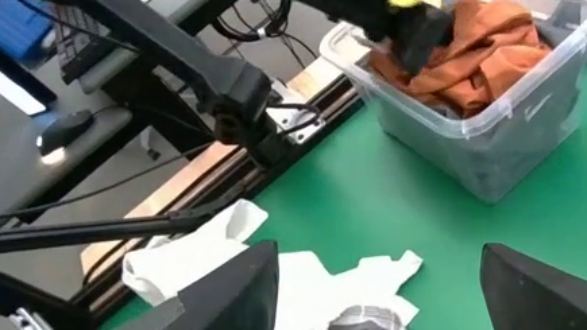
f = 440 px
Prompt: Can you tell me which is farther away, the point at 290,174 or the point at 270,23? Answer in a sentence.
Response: Of the point at 290,174 and the point at 270,23, the one with the larger depth is the point at 270,23.

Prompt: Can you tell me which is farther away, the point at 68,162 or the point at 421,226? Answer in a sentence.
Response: Of the point at 68,162 and the point at 421,226, the one with the larger depth is the point at 68,162.

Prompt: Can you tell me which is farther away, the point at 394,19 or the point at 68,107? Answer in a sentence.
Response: Of the point at 394,19 and the point at 68,107, the one with the larger depth is the point at 68,107.

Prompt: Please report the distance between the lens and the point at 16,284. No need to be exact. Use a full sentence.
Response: The camera's distance to the point at 16,284 comes out to 55cm.

